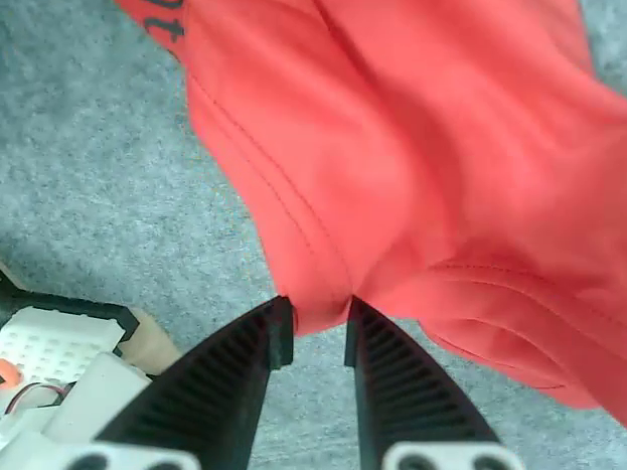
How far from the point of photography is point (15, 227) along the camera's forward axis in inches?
8.66

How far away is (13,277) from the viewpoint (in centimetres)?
23.8

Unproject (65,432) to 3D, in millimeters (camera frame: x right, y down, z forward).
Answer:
(-114, 91, 211)

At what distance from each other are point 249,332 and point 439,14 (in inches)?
4.35

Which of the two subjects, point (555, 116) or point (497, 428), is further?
point (497, 428)

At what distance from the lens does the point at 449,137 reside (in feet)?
0.51

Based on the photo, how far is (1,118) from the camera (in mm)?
190

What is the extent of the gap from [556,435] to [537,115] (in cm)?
18.5

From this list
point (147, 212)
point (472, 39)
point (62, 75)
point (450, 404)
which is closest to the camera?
point (450, 404)

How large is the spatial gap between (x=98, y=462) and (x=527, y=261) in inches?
6.09

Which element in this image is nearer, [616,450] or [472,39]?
[472,39]

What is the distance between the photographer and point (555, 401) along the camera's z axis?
0.756 ft

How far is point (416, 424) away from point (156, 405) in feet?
0.16

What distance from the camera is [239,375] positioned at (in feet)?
0.33

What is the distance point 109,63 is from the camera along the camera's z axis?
0.17 m

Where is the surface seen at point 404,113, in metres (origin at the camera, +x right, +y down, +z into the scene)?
(0.030, -0.041, 0.152)

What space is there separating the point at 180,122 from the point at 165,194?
35mm

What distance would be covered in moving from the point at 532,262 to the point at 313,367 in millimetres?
125

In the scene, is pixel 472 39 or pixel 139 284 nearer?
pixel 472 39

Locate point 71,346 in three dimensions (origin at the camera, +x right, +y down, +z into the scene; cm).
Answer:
(-12.3, 5.7, 23.4)

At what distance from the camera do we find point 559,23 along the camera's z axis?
13.7 cm

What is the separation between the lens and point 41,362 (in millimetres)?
243

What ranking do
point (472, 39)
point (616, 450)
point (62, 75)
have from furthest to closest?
point (616, 450) → point (62, 75) → point (472, 39)
